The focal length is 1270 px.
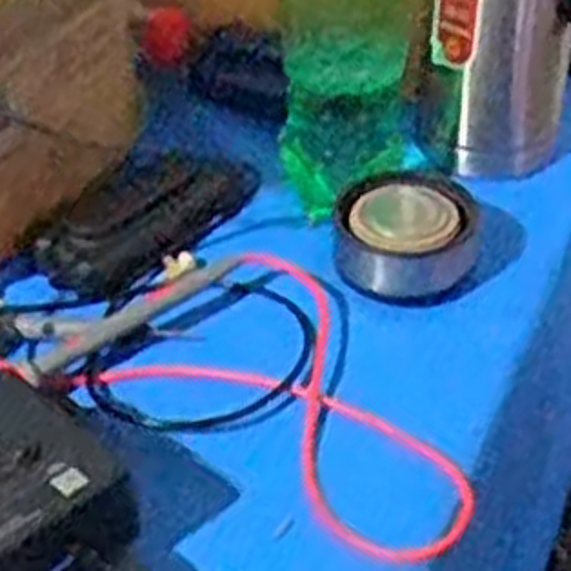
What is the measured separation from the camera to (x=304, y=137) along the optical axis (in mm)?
647

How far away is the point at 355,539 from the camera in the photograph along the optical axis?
478mm

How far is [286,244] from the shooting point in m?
0.641

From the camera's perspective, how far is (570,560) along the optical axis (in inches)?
38.40

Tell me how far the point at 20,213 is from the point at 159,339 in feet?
0.283

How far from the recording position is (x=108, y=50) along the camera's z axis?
585mm

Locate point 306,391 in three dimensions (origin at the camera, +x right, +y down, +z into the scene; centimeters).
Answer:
(0.9, 4.4, 53.3)

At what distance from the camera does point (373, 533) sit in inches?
18.93

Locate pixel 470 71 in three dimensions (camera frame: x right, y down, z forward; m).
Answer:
(0.093, -0.108, 0.639)

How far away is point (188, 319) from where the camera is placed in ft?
1.896

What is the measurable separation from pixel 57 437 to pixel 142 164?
16.1 centimetres

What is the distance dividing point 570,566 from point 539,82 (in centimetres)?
48.3

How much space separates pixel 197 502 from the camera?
0.494m

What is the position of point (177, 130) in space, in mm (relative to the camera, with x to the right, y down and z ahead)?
(-52, -75, 629)

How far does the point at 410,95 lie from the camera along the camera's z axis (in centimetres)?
67.1
